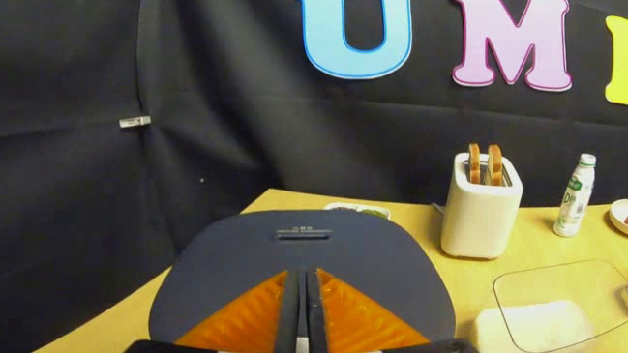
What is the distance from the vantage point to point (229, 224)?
304 millimetres

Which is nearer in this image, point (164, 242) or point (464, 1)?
point (464, 1)

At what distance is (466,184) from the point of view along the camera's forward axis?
490 millimetres

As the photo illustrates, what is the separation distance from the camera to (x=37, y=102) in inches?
19.84

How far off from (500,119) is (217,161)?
0.809 metres

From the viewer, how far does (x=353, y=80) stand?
29.01 inches

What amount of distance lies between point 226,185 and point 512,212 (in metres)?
0.768

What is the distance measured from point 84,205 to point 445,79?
104.3 centimetres

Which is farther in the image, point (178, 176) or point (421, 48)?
point (178, 176)

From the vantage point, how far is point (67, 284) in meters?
0.627

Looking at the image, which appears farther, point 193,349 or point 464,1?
point 464,1

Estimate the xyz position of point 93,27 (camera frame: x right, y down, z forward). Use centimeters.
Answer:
(-61.0, -43.4, 59.0)

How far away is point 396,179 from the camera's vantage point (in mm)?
810

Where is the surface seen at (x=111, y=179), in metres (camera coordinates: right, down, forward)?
(-0.593, 0.034, 0.776)

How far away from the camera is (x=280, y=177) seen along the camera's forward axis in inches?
34.12

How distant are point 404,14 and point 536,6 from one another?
1.251ft

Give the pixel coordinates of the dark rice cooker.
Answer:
[302,246]

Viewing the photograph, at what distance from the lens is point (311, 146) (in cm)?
81.4
